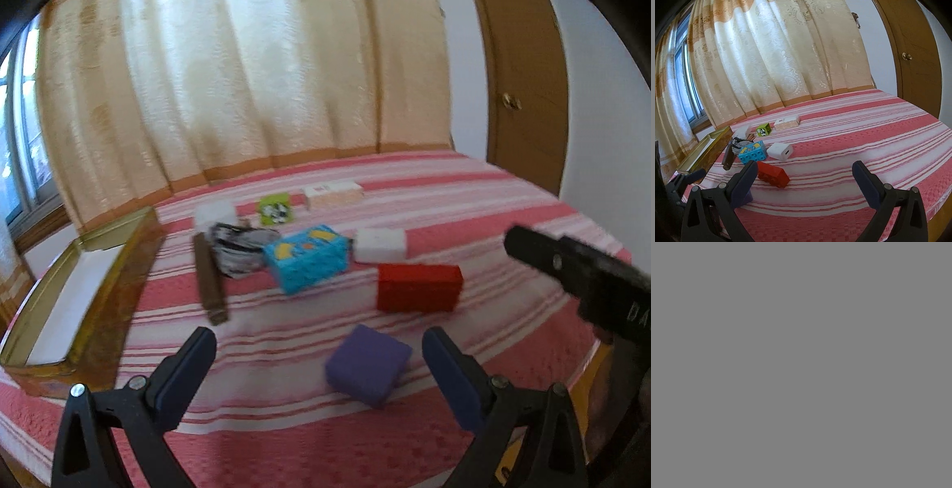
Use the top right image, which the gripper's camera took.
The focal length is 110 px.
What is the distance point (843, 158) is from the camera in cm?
19.0

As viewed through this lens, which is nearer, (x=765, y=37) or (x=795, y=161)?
(x=795, y=161)

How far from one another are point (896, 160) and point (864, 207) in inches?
3.94

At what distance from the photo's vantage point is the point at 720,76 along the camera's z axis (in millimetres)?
479

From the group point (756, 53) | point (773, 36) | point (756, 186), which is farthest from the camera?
point (756, 53)

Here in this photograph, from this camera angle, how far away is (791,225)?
10.5 centimetres

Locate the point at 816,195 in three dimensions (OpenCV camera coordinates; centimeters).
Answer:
(1.6, 9.4, 14.1)

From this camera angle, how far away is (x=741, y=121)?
0.626 metres

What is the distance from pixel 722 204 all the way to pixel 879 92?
624 mm

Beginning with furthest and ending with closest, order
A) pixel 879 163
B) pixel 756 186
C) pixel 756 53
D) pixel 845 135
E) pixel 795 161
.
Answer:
pixel 756 53, pixel 845 135, pixel 795 161, pixel 756 186, pixel 879 163

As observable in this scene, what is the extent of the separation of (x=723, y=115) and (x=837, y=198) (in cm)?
78.0

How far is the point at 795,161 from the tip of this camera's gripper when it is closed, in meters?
0.092

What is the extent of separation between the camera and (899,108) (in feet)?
0.903

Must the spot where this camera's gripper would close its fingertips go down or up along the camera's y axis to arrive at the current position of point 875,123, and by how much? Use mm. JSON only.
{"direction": "up", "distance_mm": 49}

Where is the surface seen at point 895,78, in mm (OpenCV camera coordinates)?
(602, -329, 526)

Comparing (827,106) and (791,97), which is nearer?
(827,106)

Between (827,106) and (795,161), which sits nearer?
(795,161)

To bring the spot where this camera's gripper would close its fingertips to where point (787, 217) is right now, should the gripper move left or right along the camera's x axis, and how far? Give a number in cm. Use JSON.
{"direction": "left", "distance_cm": 2.5}

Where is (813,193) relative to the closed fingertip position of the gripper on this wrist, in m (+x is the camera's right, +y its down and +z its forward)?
(0.011, 0.057, 0.015)

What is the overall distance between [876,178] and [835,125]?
233 millimetres

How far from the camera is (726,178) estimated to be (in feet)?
0.677

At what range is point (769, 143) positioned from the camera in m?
0.303

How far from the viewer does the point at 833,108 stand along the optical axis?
0.413 m

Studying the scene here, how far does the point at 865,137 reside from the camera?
219 mm

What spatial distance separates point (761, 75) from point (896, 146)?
0.593 m

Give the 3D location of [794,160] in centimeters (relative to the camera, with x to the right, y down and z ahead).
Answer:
(-2.0, 6.3, 22.0)

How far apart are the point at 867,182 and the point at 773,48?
60.1cm
